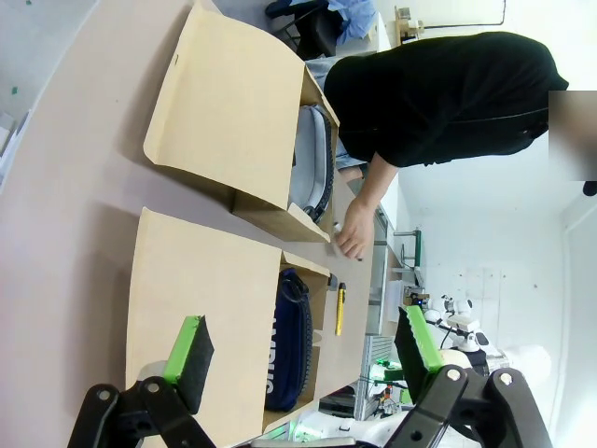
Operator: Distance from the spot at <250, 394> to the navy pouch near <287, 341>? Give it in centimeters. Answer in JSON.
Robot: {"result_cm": 12.8}
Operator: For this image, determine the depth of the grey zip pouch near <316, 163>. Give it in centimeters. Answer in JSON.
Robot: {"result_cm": 56.7}
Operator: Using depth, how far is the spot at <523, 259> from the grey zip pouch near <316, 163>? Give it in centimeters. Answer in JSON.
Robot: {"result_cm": 380.4}
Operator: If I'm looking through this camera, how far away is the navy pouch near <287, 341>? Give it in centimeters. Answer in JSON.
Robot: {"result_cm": 47.8}
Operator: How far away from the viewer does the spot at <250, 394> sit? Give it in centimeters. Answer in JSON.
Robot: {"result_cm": 36.0}
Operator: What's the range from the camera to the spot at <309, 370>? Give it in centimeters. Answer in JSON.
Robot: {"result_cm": 49.6}
